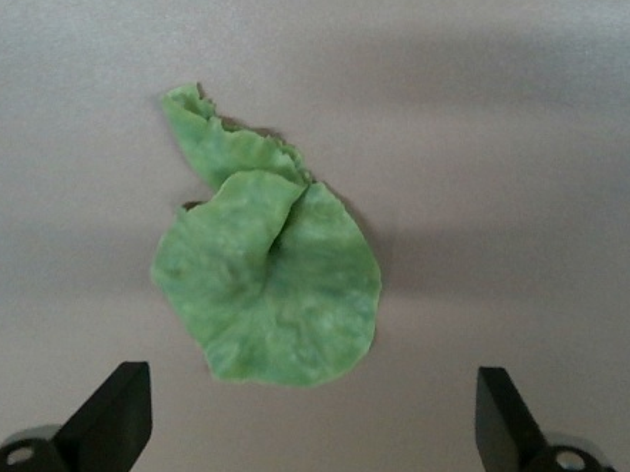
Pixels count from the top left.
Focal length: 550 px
### How do I reposition the tool tip sideways and up or down so it's aimed at the lettuce at (271,278)? Report lengths in meters.
The offset is 0.026 m left and 0.010 m up.

### For this image, determine the depth of the lettuce at (271,278). Report lengths in meters.
Close to 0.258 m.

